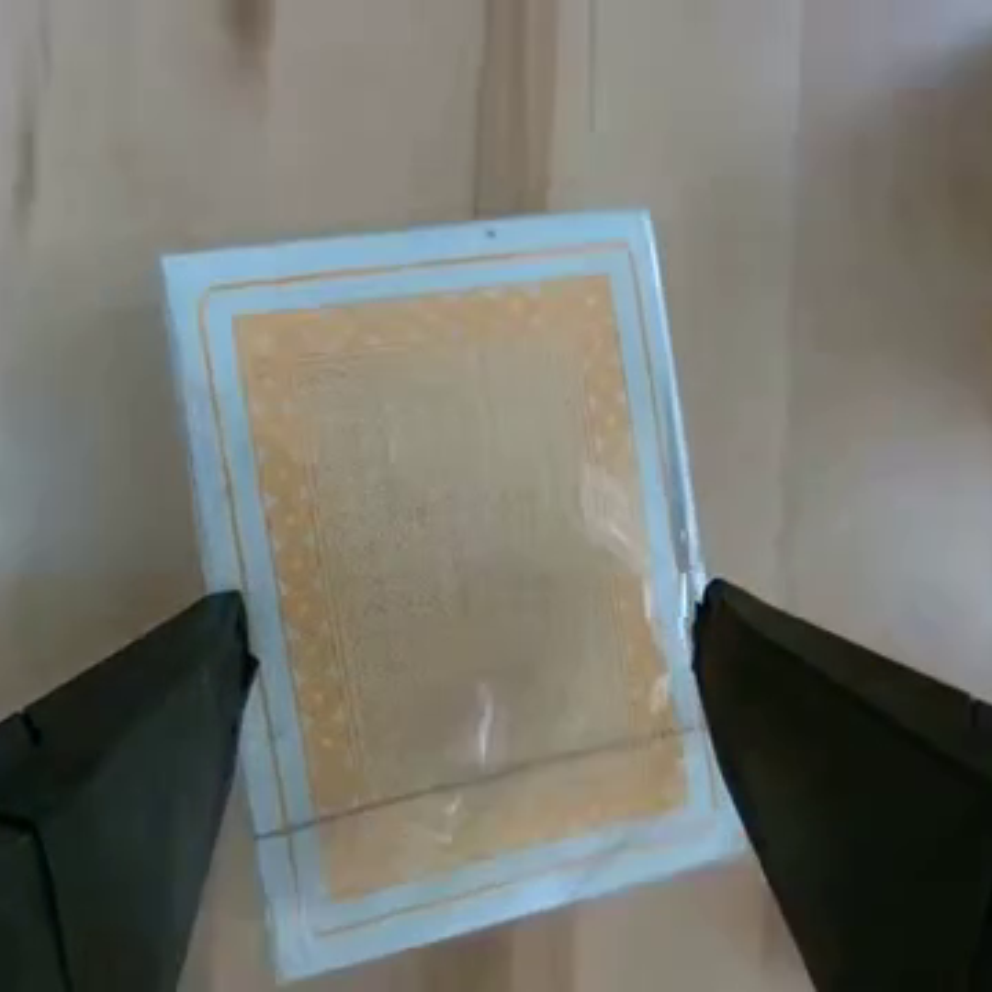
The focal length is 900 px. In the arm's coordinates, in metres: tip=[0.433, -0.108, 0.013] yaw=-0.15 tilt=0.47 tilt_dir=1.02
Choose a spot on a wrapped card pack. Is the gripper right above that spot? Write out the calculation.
Wrapped card pack: pixel (450, 552)
Going straight down, the gripper lands at: (467, 634)
Gap right in the picture ≈ -0.003 m
Gap up in the picture ≈ 0.011 m
Picture right, in the arm's axes = (cos(yaw), sin(yaw)) = (cos(-0.15), sin(-0.15)) = (0.989, -0.149)
Picture up, in the arm's axes = (-sin(yaw), cos(yaw)) = (0.149, 0.989)
Move = gap right × picture right + gap up × picture up = -0.003 × (0.989, -0.149) + 0.011 × (0.149, 0.989) = (-0.001, 0.011) m
New position = tip + move = (0.433, -0.108) + (-0.001, 0.011) = (0.432, -0.097) m
Length of the move = √((-0.001)² + 0.011²) = 0.011 m
Lined up (within 0.02 m)? 0.011 < 0.02, so yes
